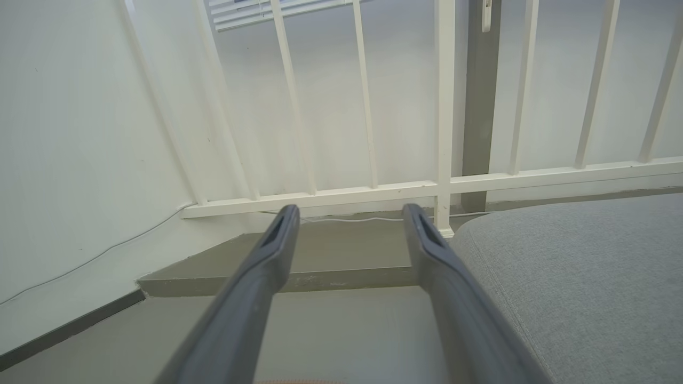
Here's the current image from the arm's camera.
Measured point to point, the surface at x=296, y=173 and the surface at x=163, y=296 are 24.4 inches apart.
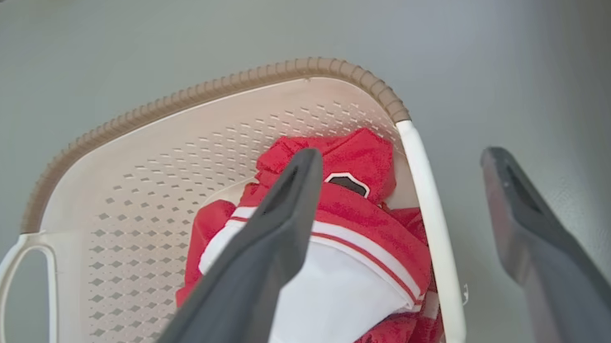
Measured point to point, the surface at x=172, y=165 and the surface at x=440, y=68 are 9.3 inches apart.
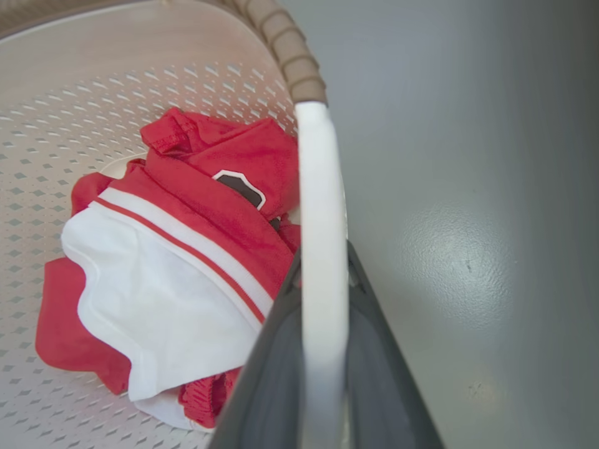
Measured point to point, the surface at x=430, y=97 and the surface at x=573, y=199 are 5.1 inches apart.
